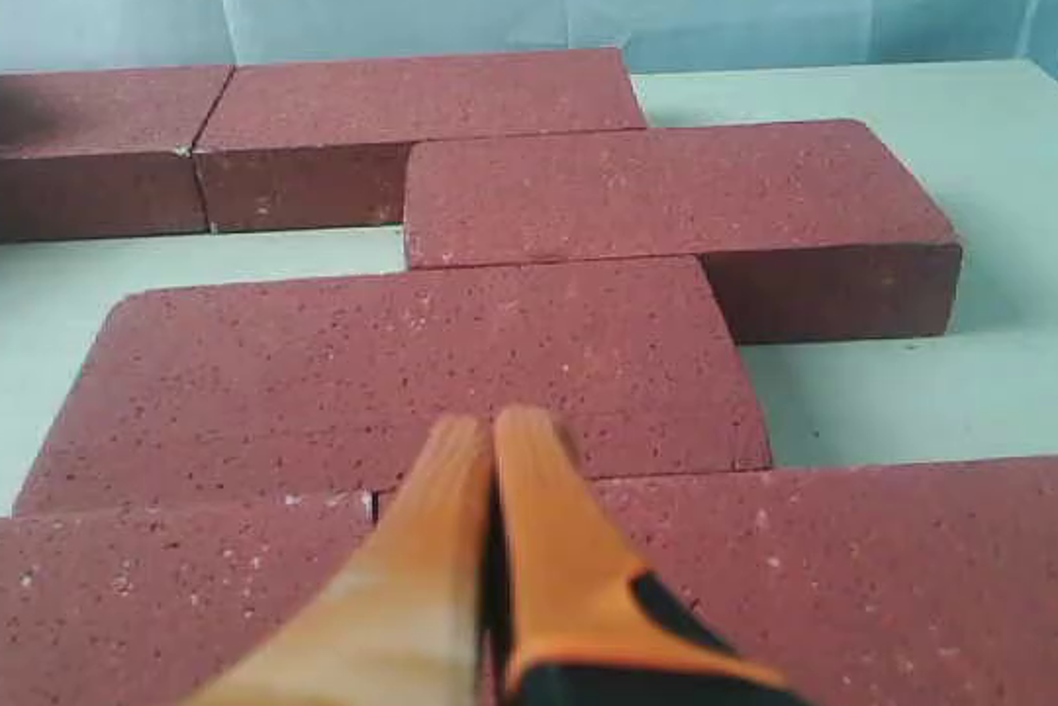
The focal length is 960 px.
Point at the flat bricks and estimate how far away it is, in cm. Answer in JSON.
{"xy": [410, 367], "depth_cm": 34.7}
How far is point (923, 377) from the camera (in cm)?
41.1
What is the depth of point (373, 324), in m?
0.37
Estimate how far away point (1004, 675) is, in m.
0.23
